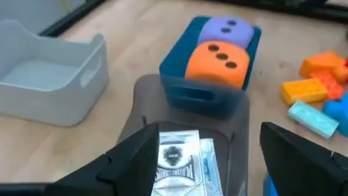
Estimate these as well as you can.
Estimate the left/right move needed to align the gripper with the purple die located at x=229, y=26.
Right: 2.3 inches
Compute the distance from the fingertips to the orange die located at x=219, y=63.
8.8 inches
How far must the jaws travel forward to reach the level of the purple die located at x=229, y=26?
12.2 inches
